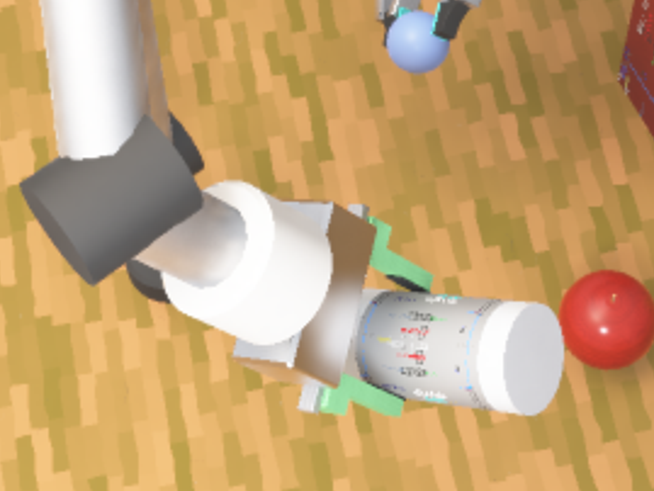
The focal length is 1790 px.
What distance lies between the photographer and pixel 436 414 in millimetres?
1343

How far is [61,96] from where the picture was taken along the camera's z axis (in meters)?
0.77

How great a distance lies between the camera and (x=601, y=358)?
1311 millimetres

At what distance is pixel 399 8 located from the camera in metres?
1.21

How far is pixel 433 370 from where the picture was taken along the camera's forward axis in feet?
3.04

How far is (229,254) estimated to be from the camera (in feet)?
2.70

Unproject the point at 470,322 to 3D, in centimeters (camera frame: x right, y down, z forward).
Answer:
(7.3, 3.9, 91.7)

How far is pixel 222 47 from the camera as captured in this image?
1.49 meters

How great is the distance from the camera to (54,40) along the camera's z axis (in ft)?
2.53
